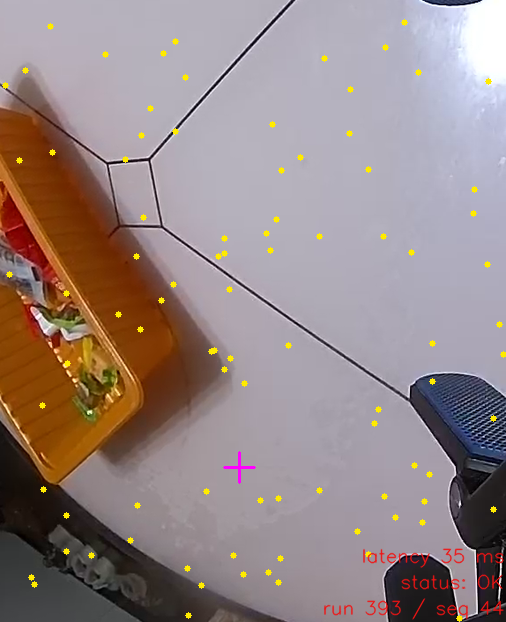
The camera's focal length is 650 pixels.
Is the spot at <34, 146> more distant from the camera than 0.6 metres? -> no
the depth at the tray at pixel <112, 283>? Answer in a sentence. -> It's about 0.435 metres away.
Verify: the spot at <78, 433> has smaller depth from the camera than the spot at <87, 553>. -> yes
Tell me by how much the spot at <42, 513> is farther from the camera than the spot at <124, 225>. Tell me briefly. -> Just about 2.227 metres.
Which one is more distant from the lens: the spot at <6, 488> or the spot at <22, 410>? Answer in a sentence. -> That would be the spot at <6, 488>.
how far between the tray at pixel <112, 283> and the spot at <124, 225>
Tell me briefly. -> Best guess: 0.044 metres.
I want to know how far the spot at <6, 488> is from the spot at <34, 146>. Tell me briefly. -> Looks like 2.779 metres.
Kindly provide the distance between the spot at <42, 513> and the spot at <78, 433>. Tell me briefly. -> Somewhere around 2.395 metres.
